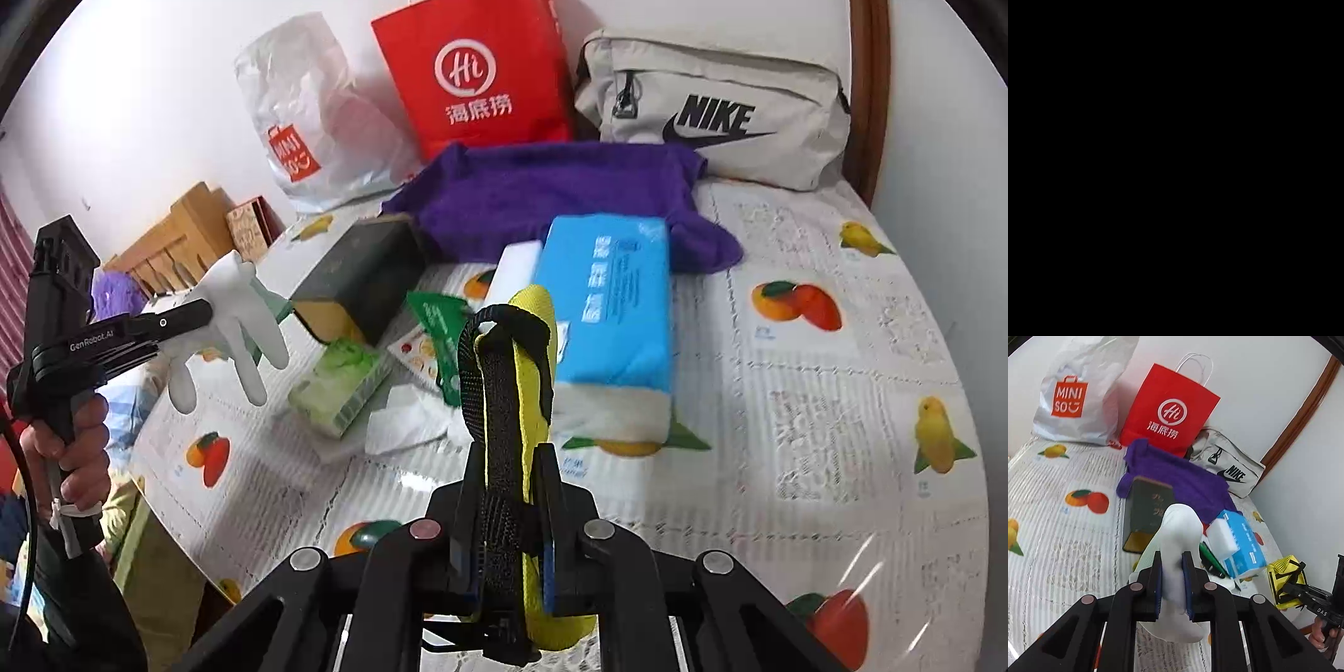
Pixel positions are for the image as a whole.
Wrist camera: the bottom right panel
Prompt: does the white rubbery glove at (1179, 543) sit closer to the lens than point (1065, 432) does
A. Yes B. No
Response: A.

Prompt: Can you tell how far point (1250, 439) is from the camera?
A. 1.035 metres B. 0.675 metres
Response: B.

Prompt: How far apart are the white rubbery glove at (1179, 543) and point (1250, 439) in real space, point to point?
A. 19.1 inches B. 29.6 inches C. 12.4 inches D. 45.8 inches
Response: B.

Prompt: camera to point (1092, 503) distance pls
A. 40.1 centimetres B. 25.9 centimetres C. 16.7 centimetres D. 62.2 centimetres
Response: B.

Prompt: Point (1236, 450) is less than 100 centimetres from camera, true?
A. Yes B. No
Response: A.

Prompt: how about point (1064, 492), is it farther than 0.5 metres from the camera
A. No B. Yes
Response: A.

